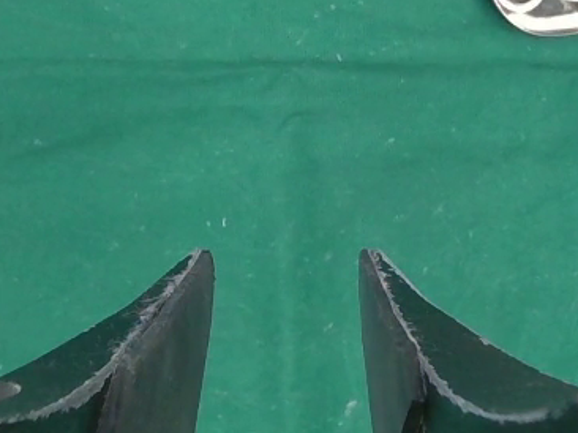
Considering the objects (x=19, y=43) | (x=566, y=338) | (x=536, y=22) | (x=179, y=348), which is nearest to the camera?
(x=179, y=348)

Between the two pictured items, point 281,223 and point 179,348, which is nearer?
point 179,348

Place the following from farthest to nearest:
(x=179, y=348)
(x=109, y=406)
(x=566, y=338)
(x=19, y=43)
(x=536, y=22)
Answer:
1. (x=566, y=338)
2. (x=536, y=22)
3. (x=19, y=43)
4. (x=179, y=348)
5. (x=109, y=406)

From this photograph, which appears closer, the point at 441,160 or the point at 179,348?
the point at 179,348

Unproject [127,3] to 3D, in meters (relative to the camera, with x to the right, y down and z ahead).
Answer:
(-0.072, -0.095, 0.271)

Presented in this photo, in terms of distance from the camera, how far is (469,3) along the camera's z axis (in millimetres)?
289

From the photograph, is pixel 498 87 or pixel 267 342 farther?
pixel 267 342

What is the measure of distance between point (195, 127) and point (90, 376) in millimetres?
219

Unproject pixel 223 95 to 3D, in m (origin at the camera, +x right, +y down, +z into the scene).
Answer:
(-0.031, -0.057, 0.287)

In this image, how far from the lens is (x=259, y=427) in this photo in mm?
335

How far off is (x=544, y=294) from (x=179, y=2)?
0.245 metres

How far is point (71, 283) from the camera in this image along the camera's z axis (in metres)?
0.303

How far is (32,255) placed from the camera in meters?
0.297

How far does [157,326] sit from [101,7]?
8.38 inches

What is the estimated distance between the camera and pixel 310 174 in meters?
0.303

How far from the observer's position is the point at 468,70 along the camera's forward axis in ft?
0.978

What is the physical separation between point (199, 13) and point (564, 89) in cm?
18.9

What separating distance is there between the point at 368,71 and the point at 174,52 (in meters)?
0.092

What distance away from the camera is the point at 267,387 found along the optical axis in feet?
1.082

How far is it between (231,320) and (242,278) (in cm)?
2.2

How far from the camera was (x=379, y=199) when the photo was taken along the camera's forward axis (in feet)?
1.021

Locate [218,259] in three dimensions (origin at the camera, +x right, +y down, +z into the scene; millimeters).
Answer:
(-34, 21, 309)

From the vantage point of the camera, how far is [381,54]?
0.291 meters
